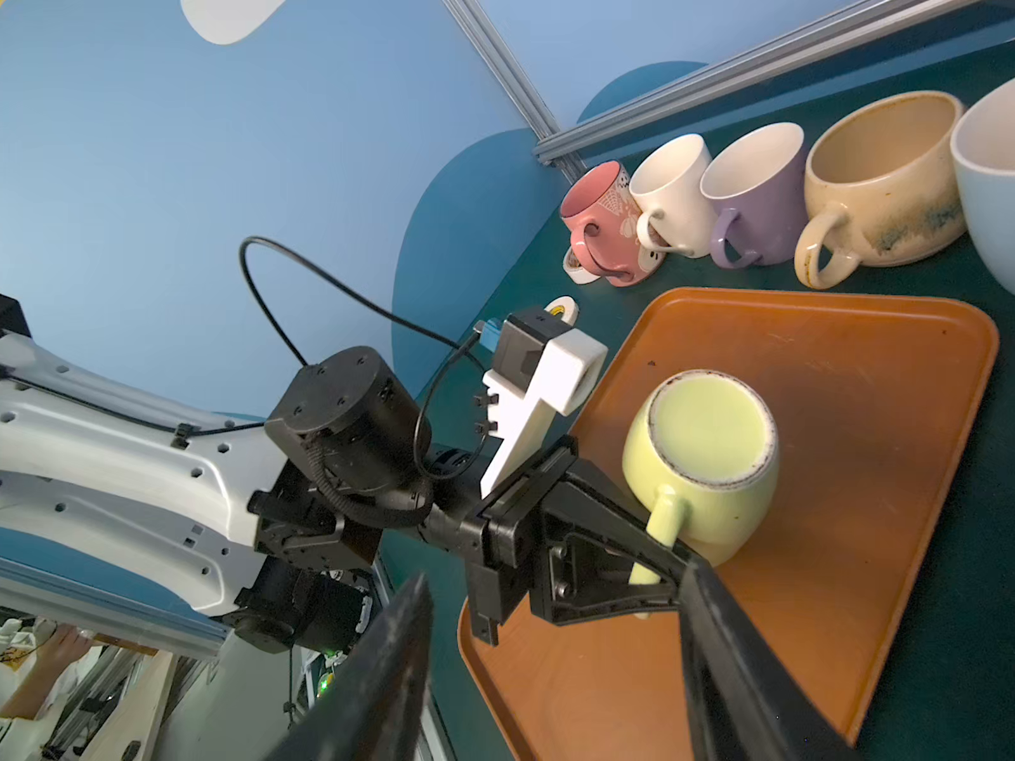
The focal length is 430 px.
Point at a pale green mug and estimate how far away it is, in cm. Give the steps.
Position in the image: (706, 454)
Edges: (668, 538), (738, 379)
Size in pixels = sqrt((738 - 668)^2 + (538 - 379)^2) = 174 px
Physical size ≈ 8.1 cm
Distance from the camera = focal length * physical size / size in pixels = 430 * 8.1 / 174 = 20.0 cm
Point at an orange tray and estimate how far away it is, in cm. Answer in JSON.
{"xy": [877, 408], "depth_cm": 27.6}
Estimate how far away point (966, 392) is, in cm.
25.1
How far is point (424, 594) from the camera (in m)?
0.090
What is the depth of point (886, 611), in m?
0.218
